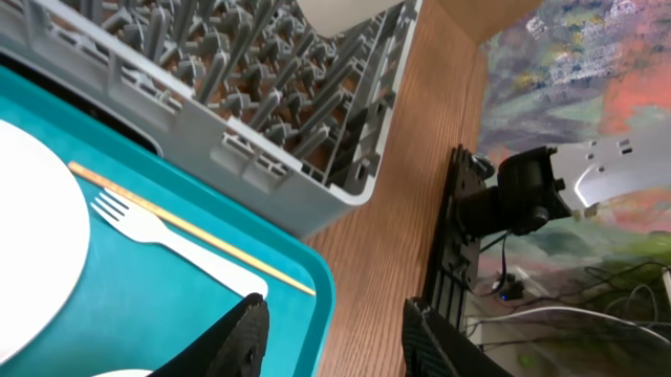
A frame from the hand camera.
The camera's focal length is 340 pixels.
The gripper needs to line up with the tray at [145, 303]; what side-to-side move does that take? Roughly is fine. Left: 15 cm.
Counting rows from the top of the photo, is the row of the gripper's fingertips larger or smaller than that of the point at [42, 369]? Smaller.
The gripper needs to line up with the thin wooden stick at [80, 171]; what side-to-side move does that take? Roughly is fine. Left: 20 cm.
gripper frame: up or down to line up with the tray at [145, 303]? Down.
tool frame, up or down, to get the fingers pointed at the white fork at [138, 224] Down.
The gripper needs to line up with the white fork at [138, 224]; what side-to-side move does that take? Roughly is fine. Left: 16 cm.
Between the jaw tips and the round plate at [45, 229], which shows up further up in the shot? The round plate at [45, 229].
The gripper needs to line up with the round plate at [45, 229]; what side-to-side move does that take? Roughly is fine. Left: 21 cm.
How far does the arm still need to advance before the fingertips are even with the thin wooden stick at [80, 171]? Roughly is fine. 17 cm.
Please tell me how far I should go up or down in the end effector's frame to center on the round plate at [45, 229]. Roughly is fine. Down: 6 cm.
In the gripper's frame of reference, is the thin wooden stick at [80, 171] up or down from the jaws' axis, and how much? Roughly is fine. Down: 3 cm.
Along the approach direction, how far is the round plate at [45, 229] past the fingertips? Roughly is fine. 13 cm.
